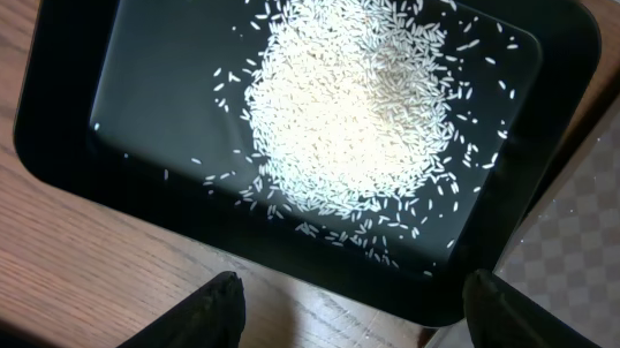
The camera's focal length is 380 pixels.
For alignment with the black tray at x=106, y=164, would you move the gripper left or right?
Left!
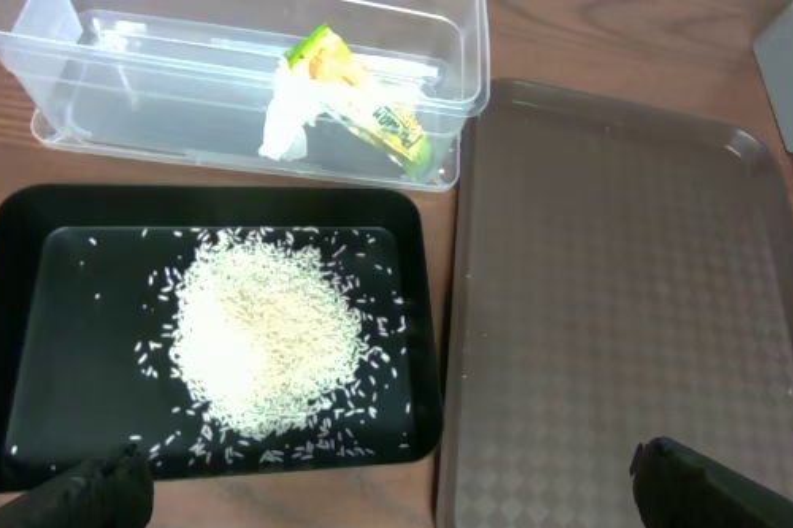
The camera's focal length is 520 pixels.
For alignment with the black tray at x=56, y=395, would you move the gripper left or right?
Left!
